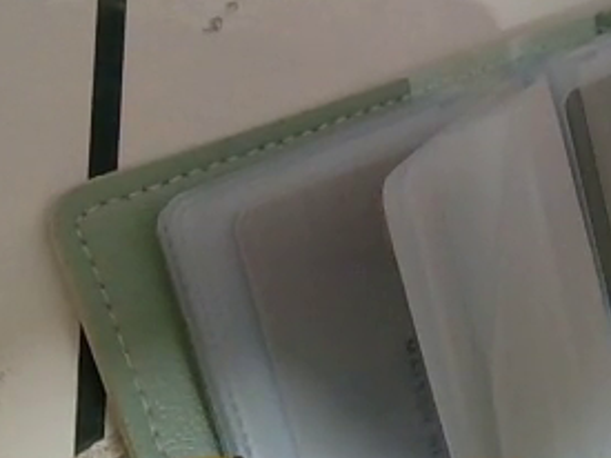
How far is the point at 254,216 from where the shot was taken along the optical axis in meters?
0.124

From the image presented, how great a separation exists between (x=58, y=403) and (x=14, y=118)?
0.037 meters

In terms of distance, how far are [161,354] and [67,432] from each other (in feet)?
0.051

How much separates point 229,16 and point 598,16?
7.4cm

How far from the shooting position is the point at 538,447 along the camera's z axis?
0.459 feet

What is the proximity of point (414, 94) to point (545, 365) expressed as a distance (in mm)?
48

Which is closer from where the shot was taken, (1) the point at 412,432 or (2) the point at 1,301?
(2) the point at 1,301

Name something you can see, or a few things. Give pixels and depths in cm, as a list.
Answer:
- card holder [118, 310]: 11.9 cm

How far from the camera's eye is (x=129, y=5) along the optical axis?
116 millimetres

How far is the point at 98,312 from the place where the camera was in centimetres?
11.7

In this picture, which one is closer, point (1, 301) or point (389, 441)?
point (1, 301)

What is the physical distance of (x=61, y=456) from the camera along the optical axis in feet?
0.382

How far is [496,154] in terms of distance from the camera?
138 mm

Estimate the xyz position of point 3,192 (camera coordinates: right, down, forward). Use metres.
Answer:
(-0.038, -0.005, 0.110)

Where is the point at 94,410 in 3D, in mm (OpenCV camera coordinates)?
(-28, 24, 118)

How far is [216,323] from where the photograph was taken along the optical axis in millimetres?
122

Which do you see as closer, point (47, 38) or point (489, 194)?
point (47, 38)

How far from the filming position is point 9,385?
11.3cm
